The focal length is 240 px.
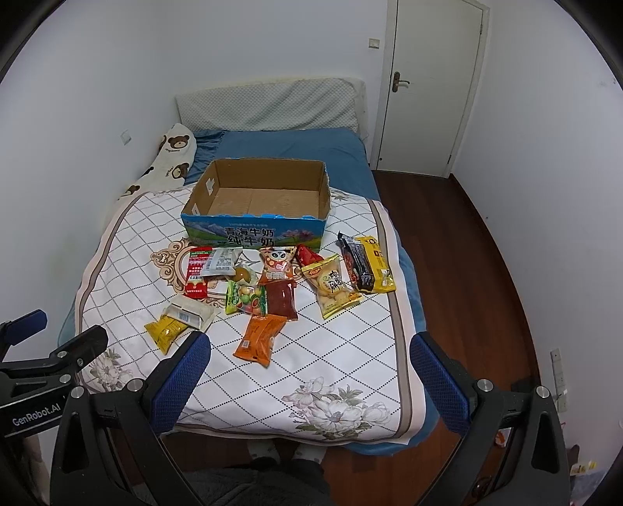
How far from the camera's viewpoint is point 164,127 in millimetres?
1360

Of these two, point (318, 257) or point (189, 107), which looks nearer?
point (318, 257)

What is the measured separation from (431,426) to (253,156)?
163.1 cm

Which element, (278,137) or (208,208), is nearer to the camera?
(208,208)

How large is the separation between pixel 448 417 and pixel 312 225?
50.8 centimetres

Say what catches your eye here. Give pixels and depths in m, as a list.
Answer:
- cardboard box (253, 233): 0.583 m

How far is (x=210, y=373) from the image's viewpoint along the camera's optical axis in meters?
0.471

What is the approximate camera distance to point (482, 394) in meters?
0.062

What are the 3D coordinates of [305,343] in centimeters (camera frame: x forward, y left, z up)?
(53.5, 1.2, -18.4)

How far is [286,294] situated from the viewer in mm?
587

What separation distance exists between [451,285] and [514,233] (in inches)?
26.73

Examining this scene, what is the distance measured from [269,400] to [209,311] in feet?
0.847

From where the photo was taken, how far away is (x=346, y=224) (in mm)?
633

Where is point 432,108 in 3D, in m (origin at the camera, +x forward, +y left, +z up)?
(1.522, -1.030, 1.308)

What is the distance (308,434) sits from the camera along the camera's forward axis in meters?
0.427

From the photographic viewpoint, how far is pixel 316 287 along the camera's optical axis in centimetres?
60.2

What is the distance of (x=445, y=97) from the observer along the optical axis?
1.411 meters

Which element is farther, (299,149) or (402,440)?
(299,149)
